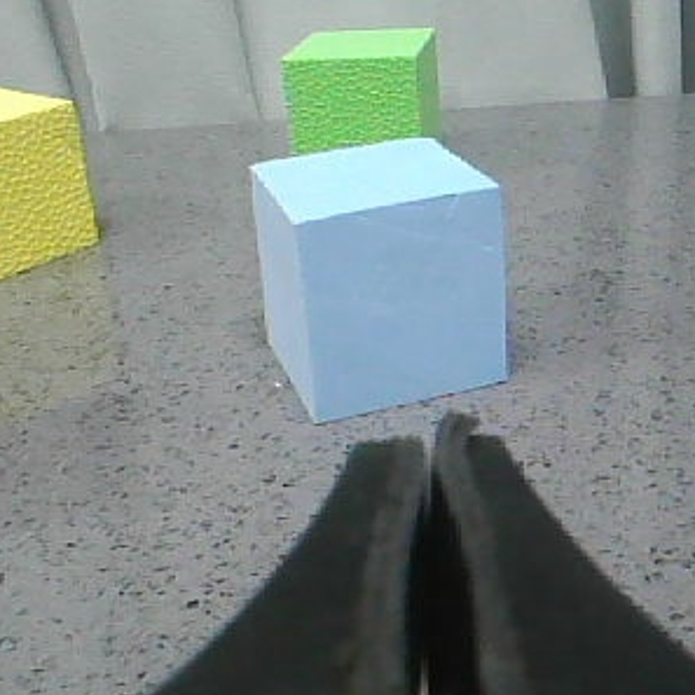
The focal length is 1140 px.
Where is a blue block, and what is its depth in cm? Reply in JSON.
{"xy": [384, 235], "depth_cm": 30.8}
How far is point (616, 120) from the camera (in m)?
0.594
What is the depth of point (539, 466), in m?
0.293
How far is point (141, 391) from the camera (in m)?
0.344
